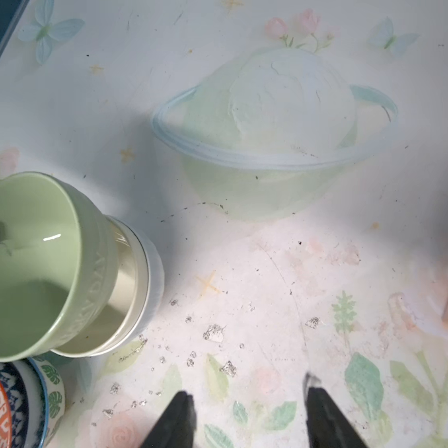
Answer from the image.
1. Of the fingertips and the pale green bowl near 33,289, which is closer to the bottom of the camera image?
the fingertips
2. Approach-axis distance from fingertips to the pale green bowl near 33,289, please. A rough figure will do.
0.11 meters
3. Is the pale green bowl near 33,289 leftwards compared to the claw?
yes
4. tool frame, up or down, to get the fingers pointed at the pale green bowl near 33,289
down
